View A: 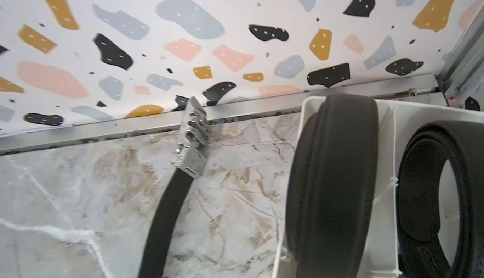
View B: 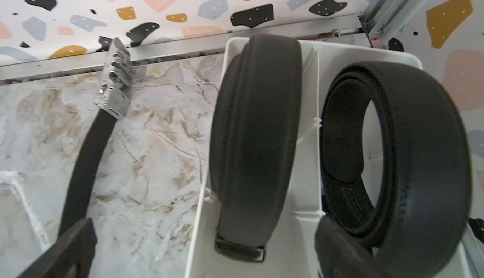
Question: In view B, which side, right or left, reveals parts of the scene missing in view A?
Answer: right

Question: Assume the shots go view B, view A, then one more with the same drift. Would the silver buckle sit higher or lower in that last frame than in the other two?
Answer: lower

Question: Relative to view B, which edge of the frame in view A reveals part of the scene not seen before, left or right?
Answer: left

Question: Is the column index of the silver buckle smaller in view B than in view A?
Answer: yes

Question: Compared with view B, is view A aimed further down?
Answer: no

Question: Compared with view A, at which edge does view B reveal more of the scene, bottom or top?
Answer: bottom

